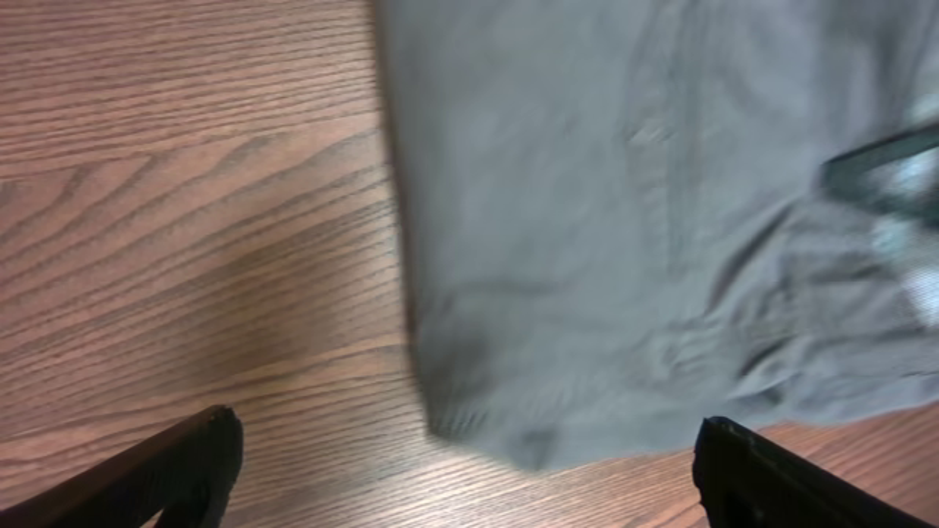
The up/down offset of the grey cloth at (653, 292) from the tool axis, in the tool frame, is 73 millimeters down.
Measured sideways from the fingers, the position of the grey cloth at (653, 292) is 114 millimeters to the right.
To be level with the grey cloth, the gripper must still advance 188 millimeters.
